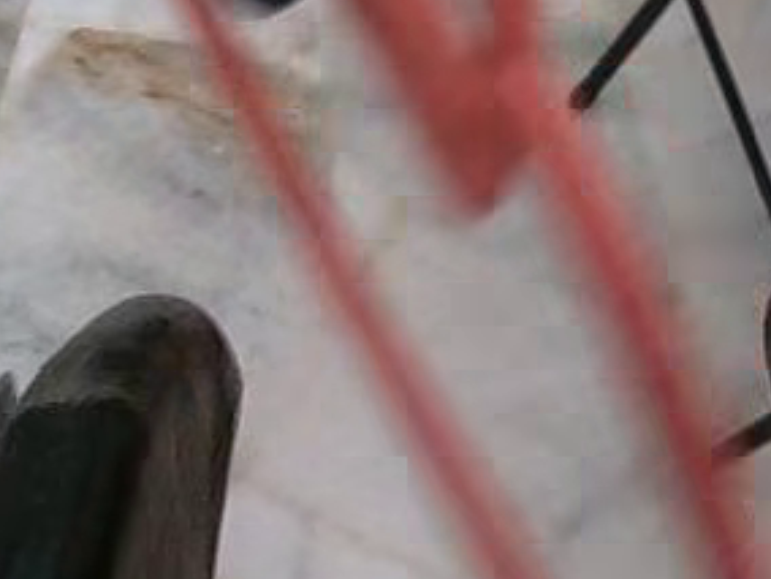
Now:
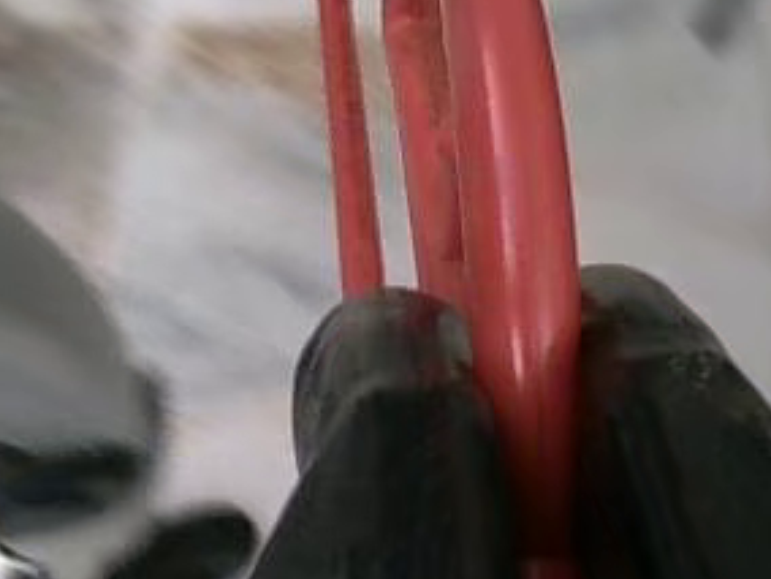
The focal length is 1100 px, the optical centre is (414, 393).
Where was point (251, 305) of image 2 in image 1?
hidden
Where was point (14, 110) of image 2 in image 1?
out of view
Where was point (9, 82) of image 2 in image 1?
out of view
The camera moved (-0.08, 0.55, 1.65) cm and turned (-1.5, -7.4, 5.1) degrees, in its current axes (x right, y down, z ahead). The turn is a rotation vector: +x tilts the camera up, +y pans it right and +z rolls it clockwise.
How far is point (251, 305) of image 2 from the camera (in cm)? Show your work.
Match in image 1: hidden, so can't triangulate
Estimated depth ≈ 93.7 cm
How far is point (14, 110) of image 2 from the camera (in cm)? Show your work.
Match in image 1: out of view, so can't triangulate
Estimated depth ≈ 97.2 cm
